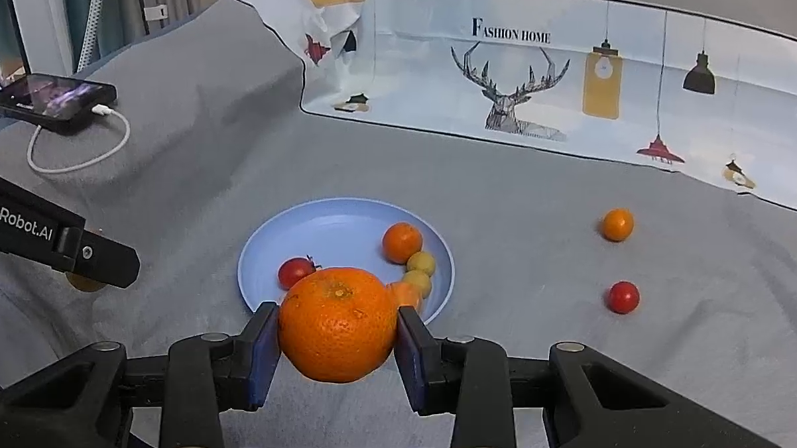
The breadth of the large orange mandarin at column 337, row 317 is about 3.0 cm.
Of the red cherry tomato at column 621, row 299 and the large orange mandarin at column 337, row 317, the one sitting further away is the red cherry tomato.
